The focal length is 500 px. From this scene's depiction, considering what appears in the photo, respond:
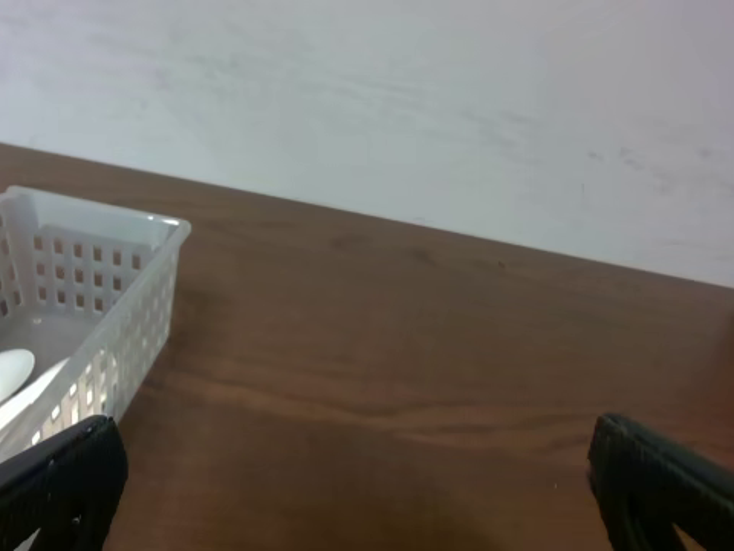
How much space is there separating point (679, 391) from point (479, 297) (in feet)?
0.63

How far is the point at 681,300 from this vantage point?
0.61 meters

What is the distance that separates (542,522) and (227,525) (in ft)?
0.60

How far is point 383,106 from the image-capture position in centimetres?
56.3

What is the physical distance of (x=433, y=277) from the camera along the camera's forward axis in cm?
53.0

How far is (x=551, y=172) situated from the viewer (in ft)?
1.98

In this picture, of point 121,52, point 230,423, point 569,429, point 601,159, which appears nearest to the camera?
point 230,423

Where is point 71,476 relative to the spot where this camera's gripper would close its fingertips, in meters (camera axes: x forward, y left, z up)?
(-0.015, 0.045, 0.001)

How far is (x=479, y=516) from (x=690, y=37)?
530mm

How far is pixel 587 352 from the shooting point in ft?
1.53

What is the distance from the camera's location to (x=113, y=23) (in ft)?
1.70

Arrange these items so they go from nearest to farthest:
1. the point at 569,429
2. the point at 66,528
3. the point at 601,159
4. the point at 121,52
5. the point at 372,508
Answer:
1. the point at 66,528
2. the point at 372,508
3. the point at 569,429
4. the point at 121,52
5. the point at 601,159

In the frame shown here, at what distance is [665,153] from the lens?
590 millimetres

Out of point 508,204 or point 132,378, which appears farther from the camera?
point 508,204

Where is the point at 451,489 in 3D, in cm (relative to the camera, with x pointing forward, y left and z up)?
(30.2, -5.1, -12.9)

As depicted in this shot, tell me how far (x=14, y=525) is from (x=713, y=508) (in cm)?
9.5

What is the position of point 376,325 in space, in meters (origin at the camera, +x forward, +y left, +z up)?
(0.433, -0.008, -0.043)

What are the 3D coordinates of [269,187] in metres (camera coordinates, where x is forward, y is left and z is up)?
(0.613, 0.121, 0.110)

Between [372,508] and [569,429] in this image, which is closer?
[372,508]

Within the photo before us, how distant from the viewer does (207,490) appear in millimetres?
265

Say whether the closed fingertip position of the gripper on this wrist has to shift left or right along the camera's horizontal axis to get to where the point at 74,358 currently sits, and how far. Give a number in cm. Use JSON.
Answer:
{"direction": "left", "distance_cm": 12.1}

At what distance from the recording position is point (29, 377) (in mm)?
298

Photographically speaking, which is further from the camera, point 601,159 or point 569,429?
point 601,159

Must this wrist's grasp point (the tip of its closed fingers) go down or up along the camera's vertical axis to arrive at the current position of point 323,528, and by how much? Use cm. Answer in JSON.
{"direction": "down", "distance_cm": 10.0}

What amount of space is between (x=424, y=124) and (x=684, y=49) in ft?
0.92

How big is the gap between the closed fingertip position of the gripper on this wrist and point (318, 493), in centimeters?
20.6

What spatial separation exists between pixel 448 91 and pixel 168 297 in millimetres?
385
